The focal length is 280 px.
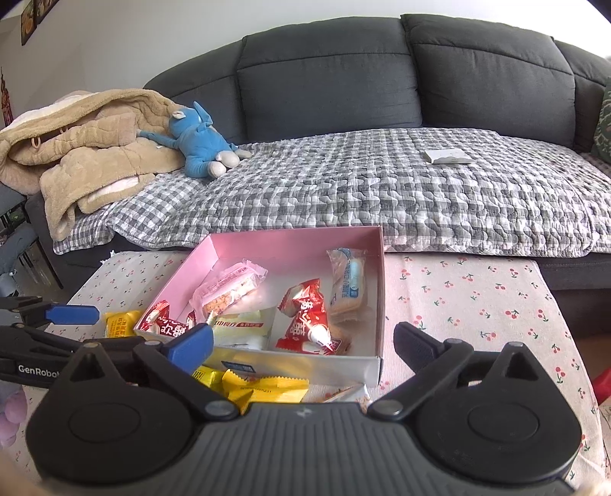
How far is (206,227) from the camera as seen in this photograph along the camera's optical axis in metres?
0.47

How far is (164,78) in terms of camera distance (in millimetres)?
931

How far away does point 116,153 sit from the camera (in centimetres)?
69.3

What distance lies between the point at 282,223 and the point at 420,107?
2.135 feet

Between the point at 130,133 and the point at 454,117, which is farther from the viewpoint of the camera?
the point at 130,133

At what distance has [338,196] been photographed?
0.41m

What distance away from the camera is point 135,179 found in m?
0.70

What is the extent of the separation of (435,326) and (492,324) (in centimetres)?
6.6

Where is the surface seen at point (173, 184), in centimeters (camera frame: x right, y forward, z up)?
(-33.5, 66.3, 19.4)

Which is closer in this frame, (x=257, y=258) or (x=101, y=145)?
(x=257, y=258)

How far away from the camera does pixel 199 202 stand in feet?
1.72

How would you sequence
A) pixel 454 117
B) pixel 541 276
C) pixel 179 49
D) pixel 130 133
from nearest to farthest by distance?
pixel 541 276 → pixel 454 117 → pixel 130 133 → pixel 179 49

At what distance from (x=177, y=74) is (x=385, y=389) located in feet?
4.13

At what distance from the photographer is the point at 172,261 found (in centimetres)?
46.5

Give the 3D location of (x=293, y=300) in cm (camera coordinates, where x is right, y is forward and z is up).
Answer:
(-0.8, 24.1, -3.5)

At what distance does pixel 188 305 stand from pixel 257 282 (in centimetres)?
10.0

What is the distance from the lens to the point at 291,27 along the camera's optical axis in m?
0.76

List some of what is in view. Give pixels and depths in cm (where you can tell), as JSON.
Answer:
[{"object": "clear white-blue packet", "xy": [348, 286]}, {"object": "cherry-print tablecloth", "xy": [477, 298], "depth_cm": 27.8}, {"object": "pink box", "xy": [290, 239], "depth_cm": 39.0}, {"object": "pink packet", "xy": [229, 288], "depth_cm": 33.2}, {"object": "pale green packet", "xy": [244, 328], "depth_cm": 28.6}]
